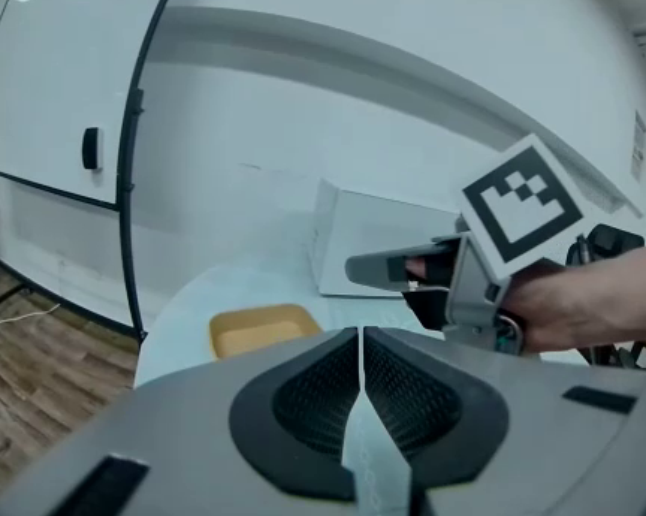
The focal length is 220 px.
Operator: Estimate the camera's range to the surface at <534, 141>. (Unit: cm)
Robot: Approximately 8.1 cm
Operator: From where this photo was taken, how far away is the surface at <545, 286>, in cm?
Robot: Approximately 10.0 cm
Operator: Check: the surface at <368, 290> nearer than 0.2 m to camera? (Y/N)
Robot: N
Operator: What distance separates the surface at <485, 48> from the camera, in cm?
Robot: Approximately 47.0 cm
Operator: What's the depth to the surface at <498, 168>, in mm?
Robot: Approximately 97 mm
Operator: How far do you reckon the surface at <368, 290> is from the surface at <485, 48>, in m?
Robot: Approximately 0.952 m
